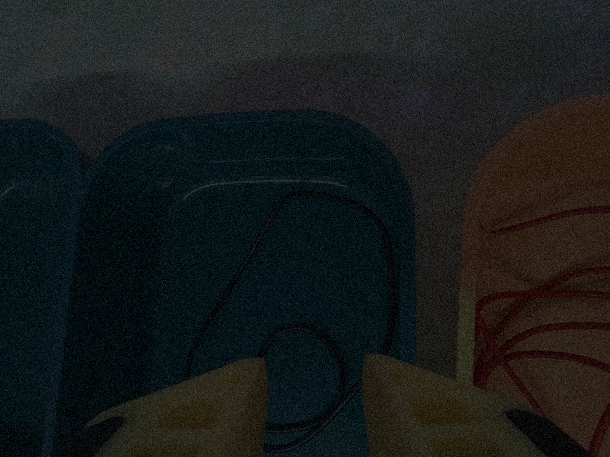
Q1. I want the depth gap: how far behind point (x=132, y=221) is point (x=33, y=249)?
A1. 5.8 cm.

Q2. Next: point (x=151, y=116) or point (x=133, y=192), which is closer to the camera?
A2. Point (x=133, y=192).

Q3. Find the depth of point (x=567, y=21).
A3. 20.1 cm.

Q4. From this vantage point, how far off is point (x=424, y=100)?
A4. 21.6 cm.

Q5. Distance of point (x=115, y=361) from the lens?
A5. 20.2 cm.

